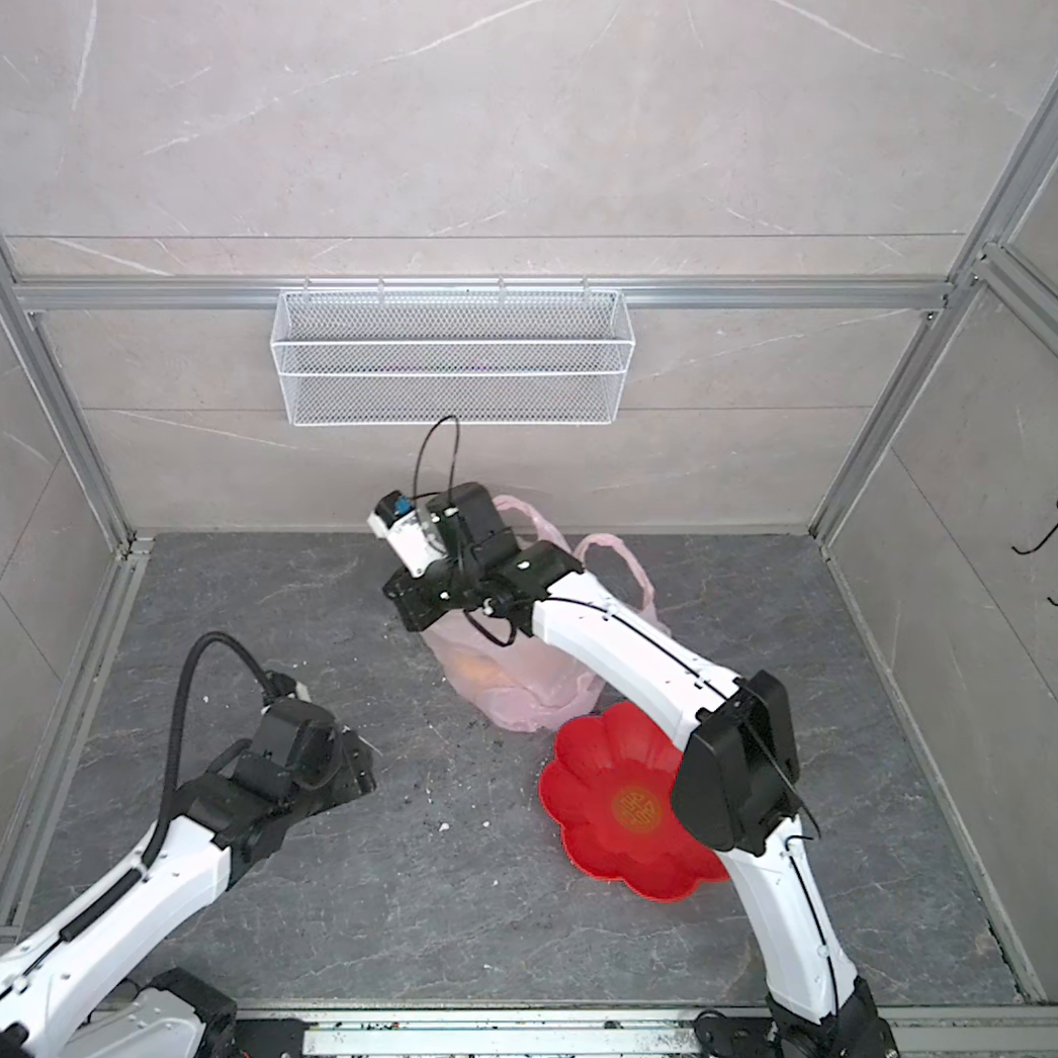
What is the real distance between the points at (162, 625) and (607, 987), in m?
0.78
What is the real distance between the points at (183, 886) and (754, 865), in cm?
44.0
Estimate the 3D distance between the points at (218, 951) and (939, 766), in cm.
97.1
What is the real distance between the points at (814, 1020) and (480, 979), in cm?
32.9
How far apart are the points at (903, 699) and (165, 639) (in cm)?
109.8
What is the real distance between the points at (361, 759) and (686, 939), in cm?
42.4
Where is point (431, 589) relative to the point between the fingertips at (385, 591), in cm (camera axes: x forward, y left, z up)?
-10.9, -5.7, 0.1
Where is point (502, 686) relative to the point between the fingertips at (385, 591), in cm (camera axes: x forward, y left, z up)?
7.3, -14.9, -12.6
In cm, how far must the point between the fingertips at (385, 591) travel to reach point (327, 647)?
21.5
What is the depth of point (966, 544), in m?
0.98
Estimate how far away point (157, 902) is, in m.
0.50
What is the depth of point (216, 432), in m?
1.12
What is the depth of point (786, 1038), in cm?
66.6
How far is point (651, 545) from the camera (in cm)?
121.9
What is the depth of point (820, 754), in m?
0.98
